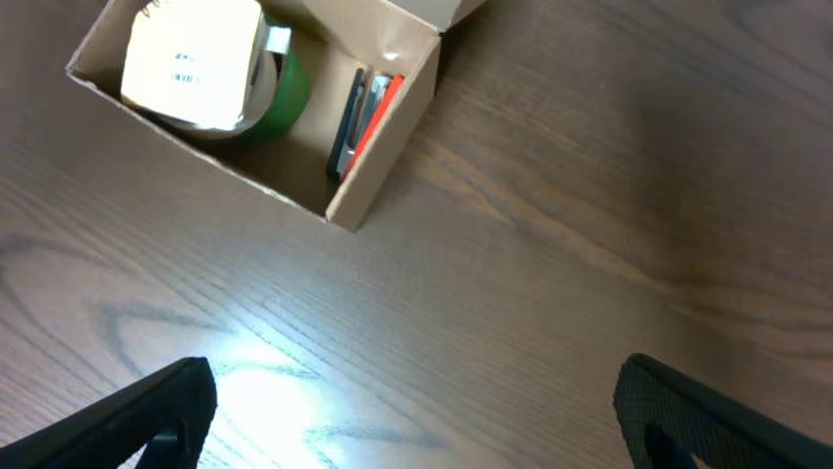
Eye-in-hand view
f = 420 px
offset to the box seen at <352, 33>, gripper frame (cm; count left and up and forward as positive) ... 5, 8, 28
